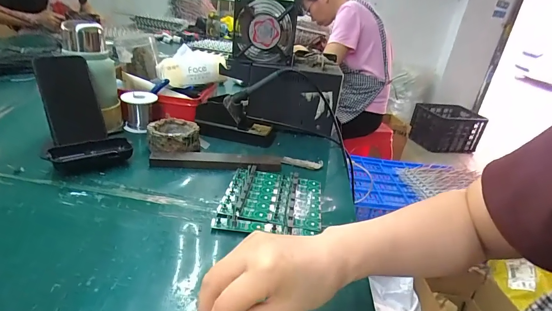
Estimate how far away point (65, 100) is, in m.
0.508
